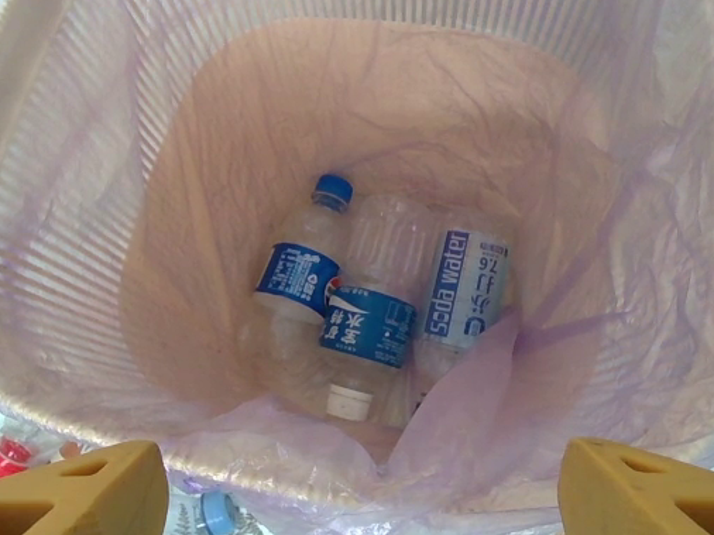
What distance is the bin at (78, 211) from the camera at (meters)? Digits only.
0.230

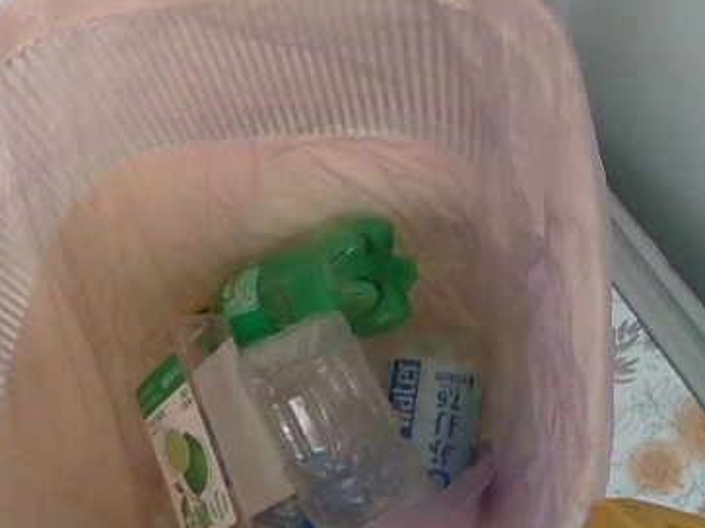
What distance is the spot at (154, 468) from the camera at (meters)? Digits only.
0.447

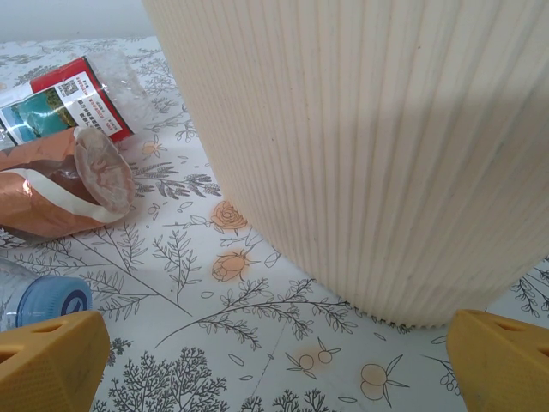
What distance is the spot at (312, 203) from the camera at (meters)? Digits only.
0.130

